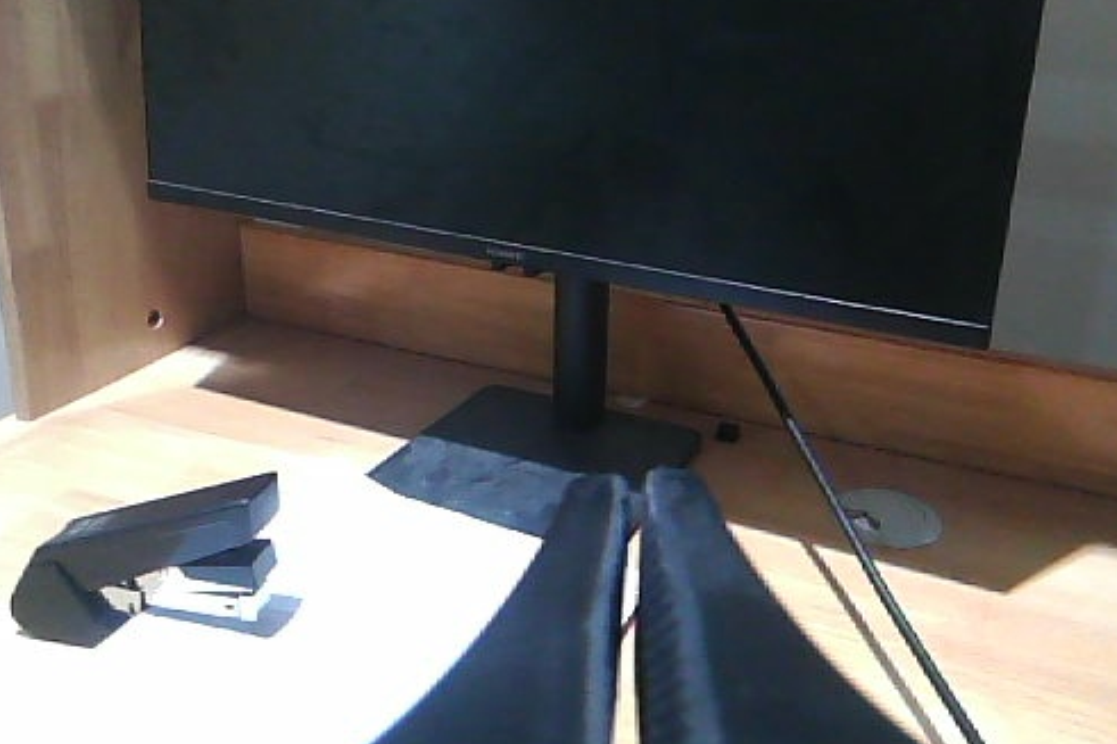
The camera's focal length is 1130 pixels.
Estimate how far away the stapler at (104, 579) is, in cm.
56.7
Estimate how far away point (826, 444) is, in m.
0.766
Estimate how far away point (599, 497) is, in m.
0.110
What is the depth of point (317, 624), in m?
0.562
